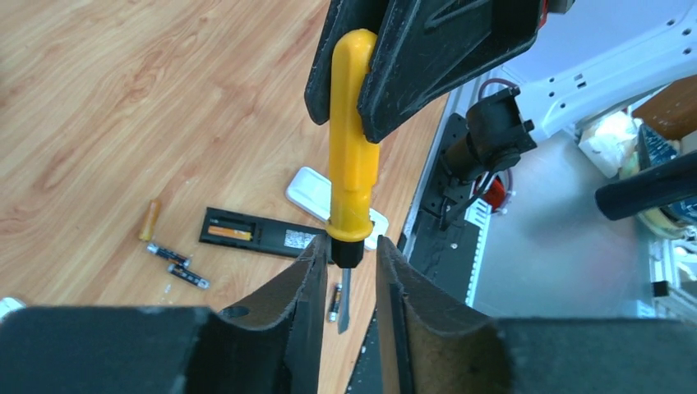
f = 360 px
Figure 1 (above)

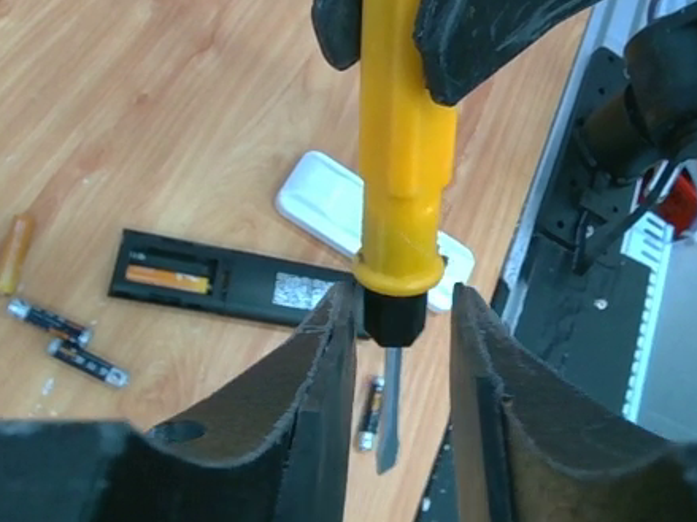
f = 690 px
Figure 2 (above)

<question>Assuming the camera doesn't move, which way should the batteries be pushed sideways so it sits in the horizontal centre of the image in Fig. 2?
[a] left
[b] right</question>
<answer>b</answer>
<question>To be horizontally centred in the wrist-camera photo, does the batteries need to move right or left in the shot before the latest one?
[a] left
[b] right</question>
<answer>b</answer>
